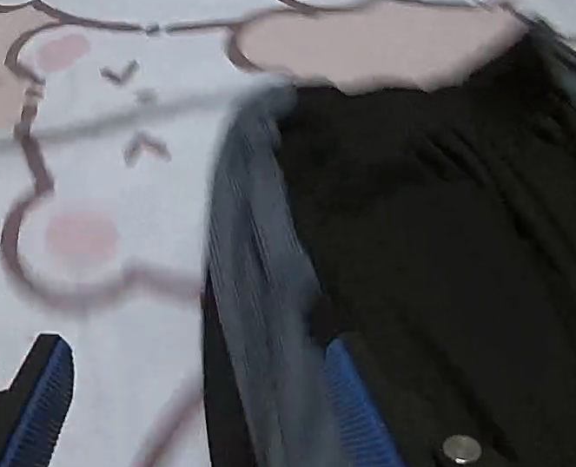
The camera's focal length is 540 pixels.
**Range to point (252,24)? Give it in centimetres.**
40.1 cm

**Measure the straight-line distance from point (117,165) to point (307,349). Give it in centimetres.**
17.6 cm

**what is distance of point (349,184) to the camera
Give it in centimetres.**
27.9 cm

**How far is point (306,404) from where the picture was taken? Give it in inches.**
8.4 in

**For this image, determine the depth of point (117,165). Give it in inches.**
12.6 in

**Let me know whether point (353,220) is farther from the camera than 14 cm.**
Yes

